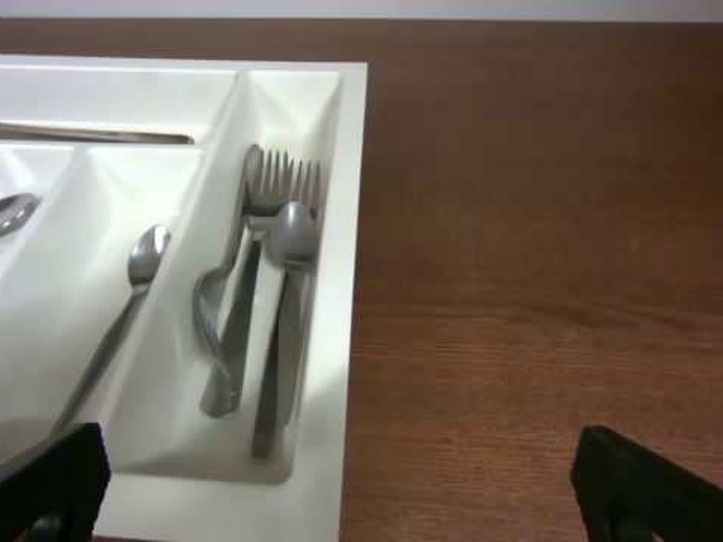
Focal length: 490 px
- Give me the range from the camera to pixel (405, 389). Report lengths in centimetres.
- 25.1 centimetres.
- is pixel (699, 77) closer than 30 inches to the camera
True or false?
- True.
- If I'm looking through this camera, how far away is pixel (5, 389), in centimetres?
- 22.6 centimetres.
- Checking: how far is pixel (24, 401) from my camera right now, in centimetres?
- 23.3 centimetres.
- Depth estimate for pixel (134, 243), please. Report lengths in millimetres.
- 310 millimetres.
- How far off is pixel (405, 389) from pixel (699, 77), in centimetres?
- 44.3 centimetres.
